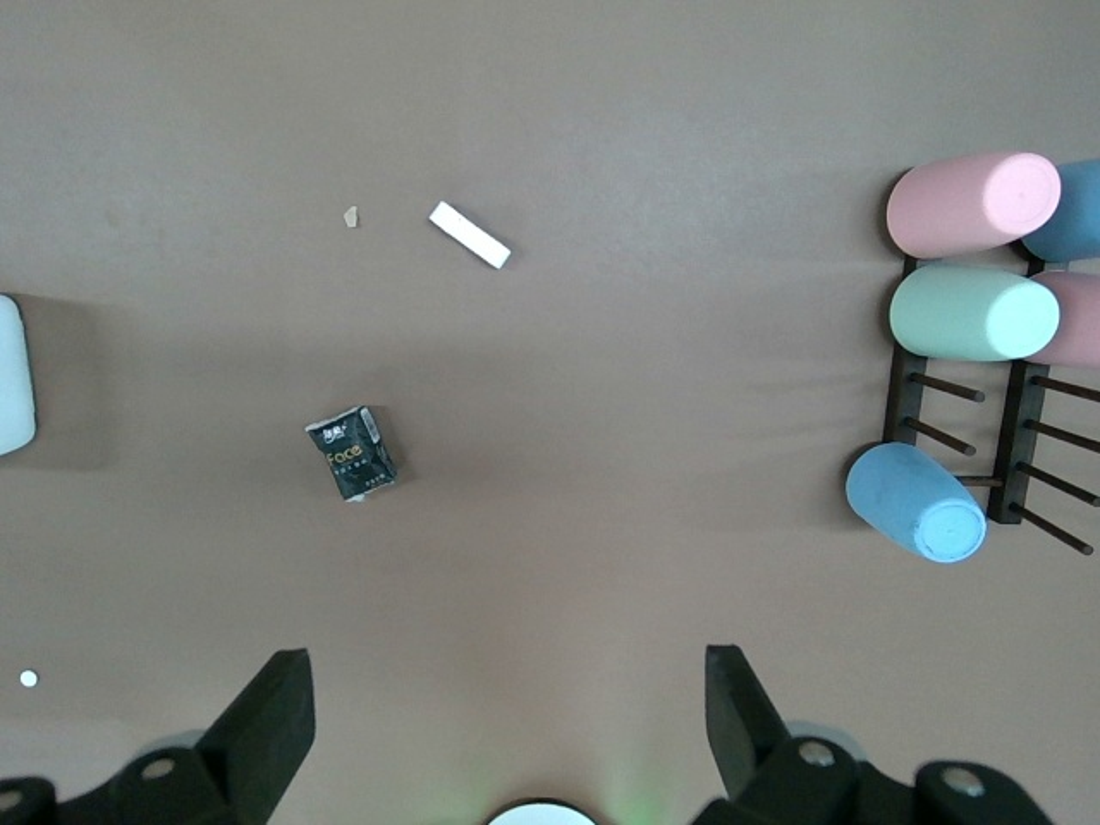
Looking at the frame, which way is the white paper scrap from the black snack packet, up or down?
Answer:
up
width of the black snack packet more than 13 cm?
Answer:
no
